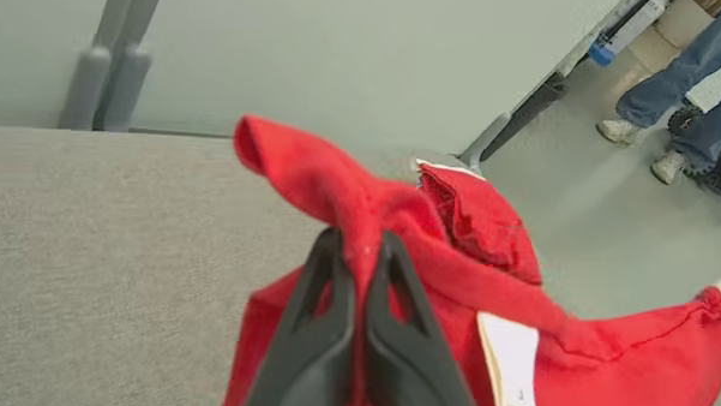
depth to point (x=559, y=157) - 236.6 centimetres
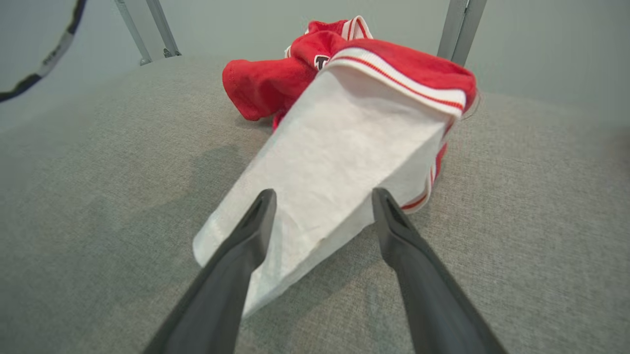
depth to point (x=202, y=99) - 32.8 centimetres
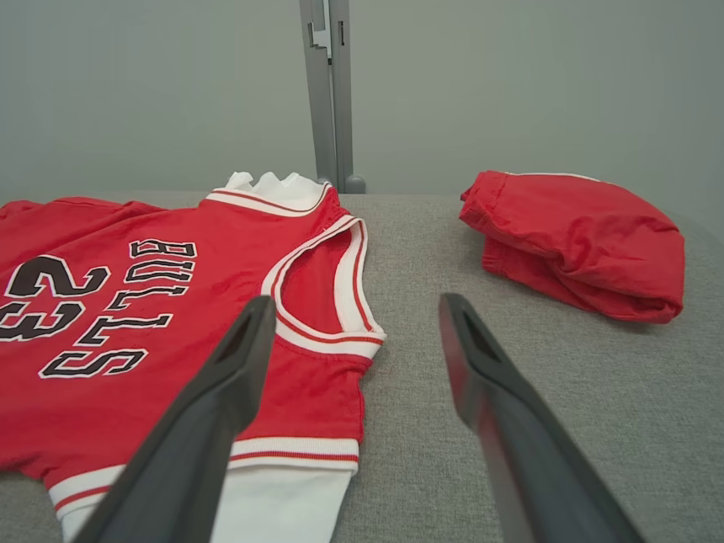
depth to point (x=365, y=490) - 20.6 centimetres
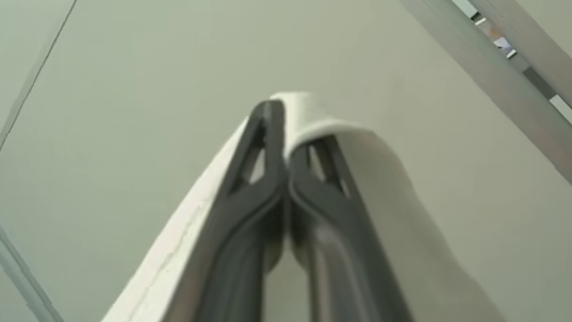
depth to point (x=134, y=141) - 74.6 centimetres
